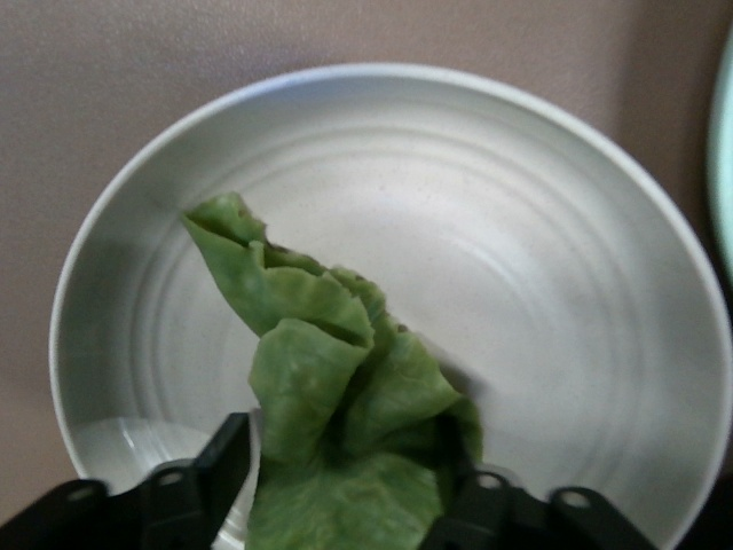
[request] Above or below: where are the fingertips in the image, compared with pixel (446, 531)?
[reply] above
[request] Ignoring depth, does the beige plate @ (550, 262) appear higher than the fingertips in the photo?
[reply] yes
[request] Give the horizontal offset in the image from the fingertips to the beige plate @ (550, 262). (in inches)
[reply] 2.4 inches to the right
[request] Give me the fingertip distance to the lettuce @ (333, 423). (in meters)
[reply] 0.036 meters
